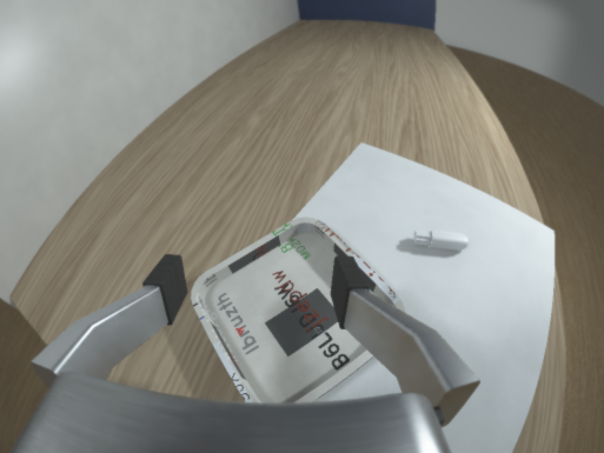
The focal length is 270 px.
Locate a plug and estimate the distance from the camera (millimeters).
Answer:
[440, 239], 231 millimeters

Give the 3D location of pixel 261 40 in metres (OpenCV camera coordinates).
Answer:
(-0.129, -0.686, 0.827)

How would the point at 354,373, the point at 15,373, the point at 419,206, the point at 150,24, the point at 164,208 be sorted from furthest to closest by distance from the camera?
1. the point at 15,373
2. the point at 150,24
3. the point at 164,208
4. the point at 419,206
5. the point at 354,373

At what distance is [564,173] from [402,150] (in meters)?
1.979

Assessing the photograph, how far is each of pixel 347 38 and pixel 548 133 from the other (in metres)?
2.132

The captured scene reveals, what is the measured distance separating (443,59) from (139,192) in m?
0.847

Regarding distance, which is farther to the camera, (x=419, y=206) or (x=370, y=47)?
(x=370, y=47)

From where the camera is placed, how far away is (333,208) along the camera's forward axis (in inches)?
11.06

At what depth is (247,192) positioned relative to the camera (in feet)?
1.005

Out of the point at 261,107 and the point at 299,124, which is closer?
the point at 299,124

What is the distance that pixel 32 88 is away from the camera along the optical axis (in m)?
0.207

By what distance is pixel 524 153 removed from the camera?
1383mm

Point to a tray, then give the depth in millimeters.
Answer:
[283, 314], 209 millimeters

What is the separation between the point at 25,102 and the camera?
0.668 feet

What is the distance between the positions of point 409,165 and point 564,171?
79.74 inches

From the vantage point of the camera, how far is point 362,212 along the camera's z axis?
0.276m

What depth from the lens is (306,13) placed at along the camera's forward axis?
1091mm

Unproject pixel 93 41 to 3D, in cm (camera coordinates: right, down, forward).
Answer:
(-33.4, -31.3, 27.7)

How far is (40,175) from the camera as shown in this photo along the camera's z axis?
10.29 inches
